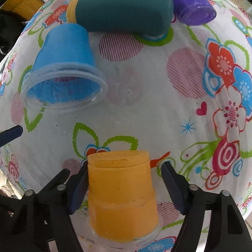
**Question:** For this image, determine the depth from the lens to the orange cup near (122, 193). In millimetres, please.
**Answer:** Depth: 74 mm.

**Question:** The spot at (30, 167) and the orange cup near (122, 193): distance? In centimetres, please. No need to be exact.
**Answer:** Looks like 18 cm.

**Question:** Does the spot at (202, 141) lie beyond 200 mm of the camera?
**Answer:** No.

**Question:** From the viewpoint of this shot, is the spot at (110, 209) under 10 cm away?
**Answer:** Yes.

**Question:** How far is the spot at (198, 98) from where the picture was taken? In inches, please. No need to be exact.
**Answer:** Depth: 4 in.

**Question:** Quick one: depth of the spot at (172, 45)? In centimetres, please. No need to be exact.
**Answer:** Looks like 11 cm.

